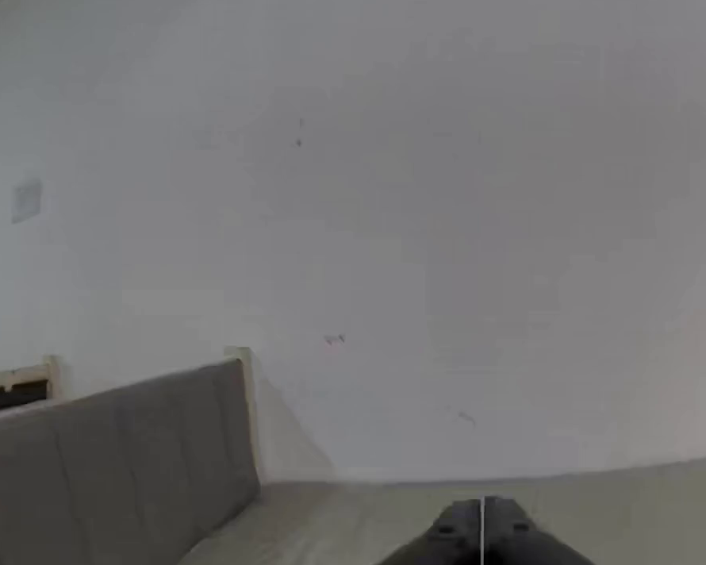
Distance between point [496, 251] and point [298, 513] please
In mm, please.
Approx. 788 millimeters.
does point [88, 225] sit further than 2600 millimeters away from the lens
No.
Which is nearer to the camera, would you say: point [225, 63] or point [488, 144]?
Point [488, 144].
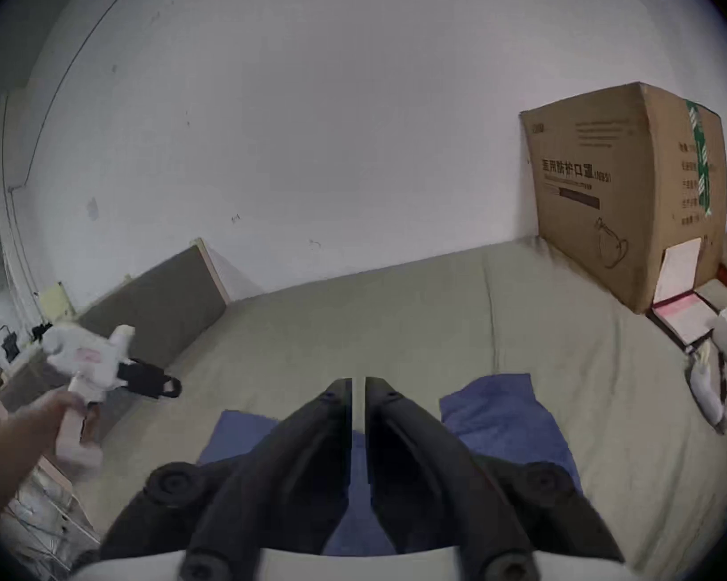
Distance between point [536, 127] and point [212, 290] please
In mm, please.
Approx. 1534 millimeters.
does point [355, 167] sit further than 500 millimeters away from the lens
Yes.
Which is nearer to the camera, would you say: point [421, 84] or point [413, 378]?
Point [413, 378].
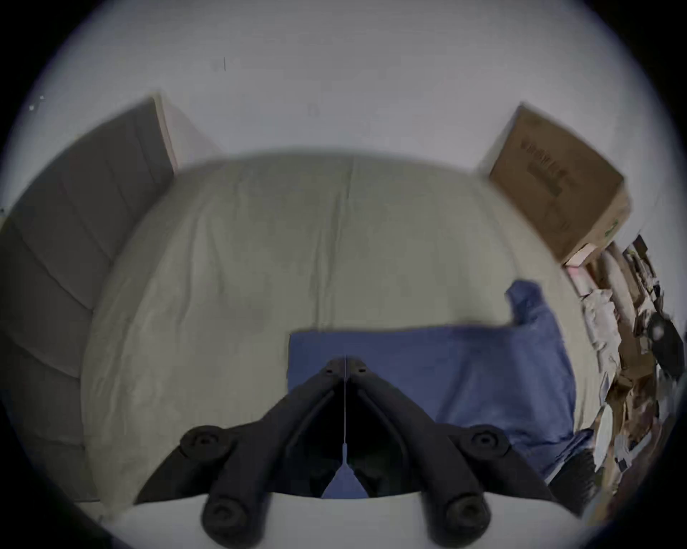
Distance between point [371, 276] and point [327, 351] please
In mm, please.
Approx. 136 millimeters.
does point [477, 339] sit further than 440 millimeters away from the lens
No.
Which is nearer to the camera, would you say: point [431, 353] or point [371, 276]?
Point [431, 353].
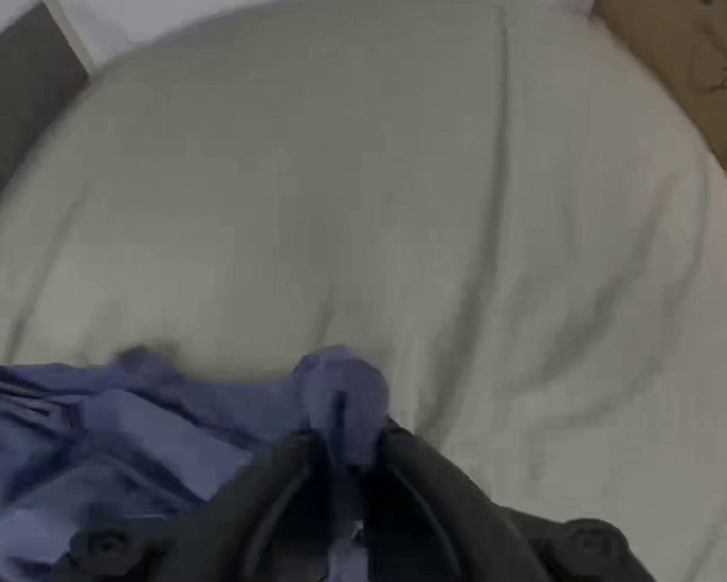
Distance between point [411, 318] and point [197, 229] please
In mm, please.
Approx. 207 millimeters.
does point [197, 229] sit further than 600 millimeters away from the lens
No.
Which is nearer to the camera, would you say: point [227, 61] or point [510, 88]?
Point [510, 88].
